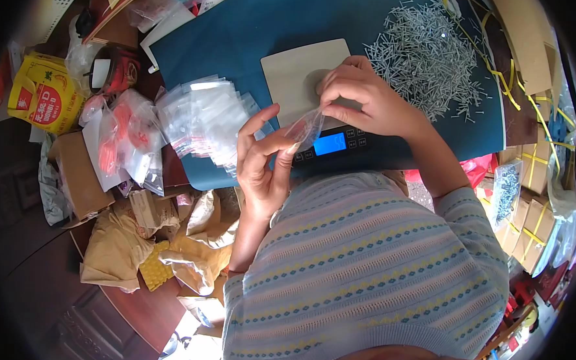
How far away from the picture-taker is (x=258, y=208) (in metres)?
0.24

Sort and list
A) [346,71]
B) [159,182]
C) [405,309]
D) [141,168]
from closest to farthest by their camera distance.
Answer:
1. [405,309]
2. [346,71]
3. [141,168]
4. [159,182]

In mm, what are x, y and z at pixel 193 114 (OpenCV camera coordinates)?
(-199, -138, 372)

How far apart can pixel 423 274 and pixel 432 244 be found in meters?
0.04

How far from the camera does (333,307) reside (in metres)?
0.16

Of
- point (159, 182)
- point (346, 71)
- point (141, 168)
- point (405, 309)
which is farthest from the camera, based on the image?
point (159, 182)

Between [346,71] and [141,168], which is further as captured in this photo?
[141,168]

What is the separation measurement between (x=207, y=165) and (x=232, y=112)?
5.04 inches

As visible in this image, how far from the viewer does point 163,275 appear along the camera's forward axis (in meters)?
1.01

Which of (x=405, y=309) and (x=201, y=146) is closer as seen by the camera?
(x=405, y=309)

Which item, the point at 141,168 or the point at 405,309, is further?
the point at 141,168

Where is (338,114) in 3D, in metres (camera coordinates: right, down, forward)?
(0.059, -0.076, 0.219)

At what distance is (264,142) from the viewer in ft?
0.65

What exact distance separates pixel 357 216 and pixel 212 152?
31.4 cm

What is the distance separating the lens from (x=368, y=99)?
18.6cm

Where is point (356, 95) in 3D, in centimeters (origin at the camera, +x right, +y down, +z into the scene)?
(7.2, -8.8, 18.9)

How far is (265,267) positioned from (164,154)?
38.5cm

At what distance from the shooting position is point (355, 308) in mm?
153

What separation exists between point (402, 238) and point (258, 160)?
0.17 m

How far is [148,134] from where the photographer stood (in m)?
0.37

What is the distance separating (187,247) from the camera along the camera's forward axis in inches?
27.01

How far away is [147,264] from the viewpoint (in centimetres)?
87.9

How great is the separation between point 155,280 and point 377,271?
1294 millimetres
